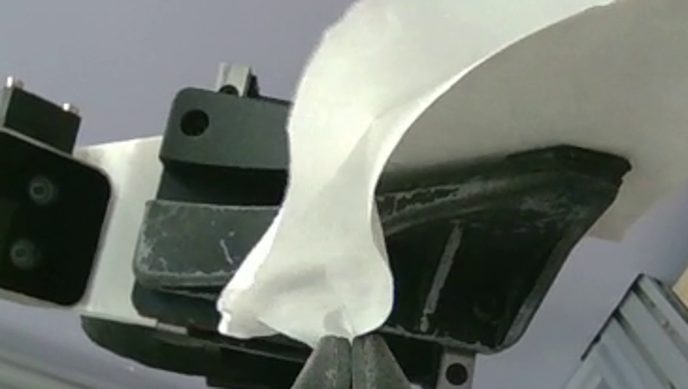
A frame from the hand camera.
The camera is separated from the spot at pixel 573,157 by 14cm.
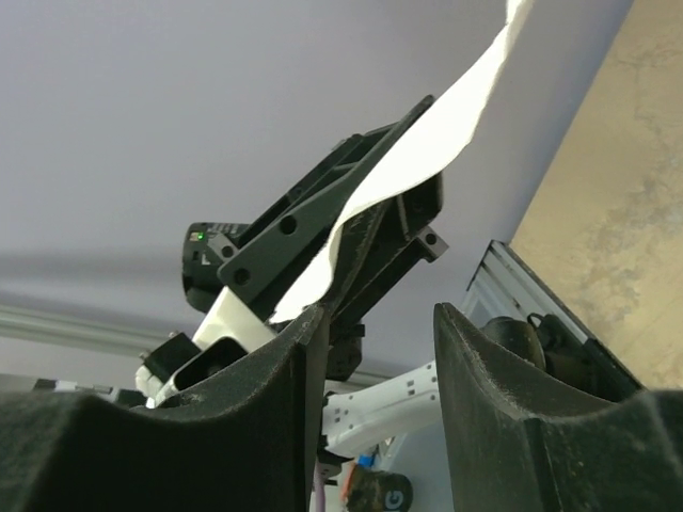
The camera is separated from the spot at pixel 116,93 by 57cm.
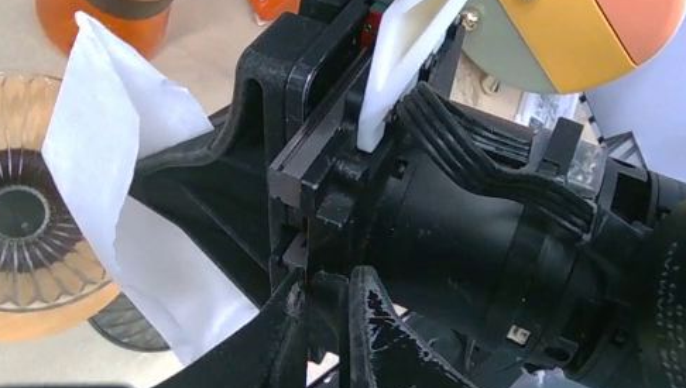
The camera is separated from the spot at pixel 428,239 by 14cm.
